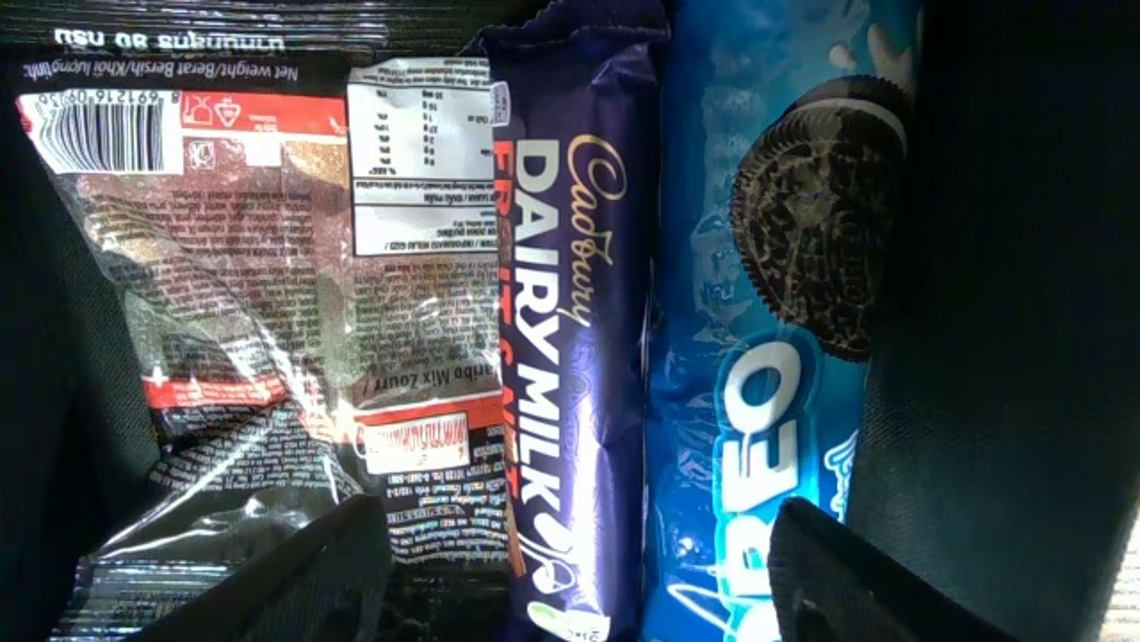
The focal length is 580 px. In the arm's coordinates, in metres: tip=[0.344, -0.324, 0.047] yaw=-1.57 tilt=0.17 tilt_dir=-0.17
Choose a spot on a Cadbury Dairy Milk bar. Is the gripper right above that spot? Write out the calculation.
Cadbury Dairy Milk bar: at (572, 65)
Going straight down, the gripper lands at: (567, 471)
Offset right in the image ≈ 0.000 m
Offset up in the image ≈ 0.073 m
Image right, in the arm's axes = (cos(yaw), sin(yaw)) = (cos(-1.57), sin(-1.57)) = (0.001, -1.000)
Image up, in the arm's axes = (-sin(yaw), cos(yaw)) = (1.000, 0.001)
Move = offset right × image right + offset up × image up = 0.000 × (0.001, -1.000) + 0.073 × (1.000, 0.001) = (0.073, 0.000) m
Goal = tip + move = (0.344, -0.324) + (0.073, 0.000) = (0.417, -0.324) m
Distance to move = √(0.073² + 0.000²) = 0.073 m
Lined up (within 0.02 m)? 0.073 ≥ 0.02, so no
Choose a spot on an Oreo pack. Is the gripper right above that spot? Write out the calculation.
Oreo pack: at (789, 70)
Going straight down, the gripper lands at: (567, 471)
Offset right in the image ≈ 0.031 m
Offset up in the image ≈ 0.071 m
Image right, in the arm's axes = (cos(yaw), sin(yaw)) = (cos(-1.57), sin(-1.57)) = (0.001, -1.000)
Image up, in the arm's axes = (-sin(yaw), cos(yaw)) = (1.000, 0.001)
Move = offset right × image right + offset up × image up = 0.031 × (0.001, -1.000) + 0.071 × (1.000, 0.001) = (0.071, -0.031) m
Goal = tip + move = (0.344, -0.324) + (0.071, -0.031) = (0.415, -0.355) m
Distance to move = √(0.071² + (-0.031)²) = 0.077 m
Lined up (within 0.02 m)? 0.077 ≥ 0.02, so no
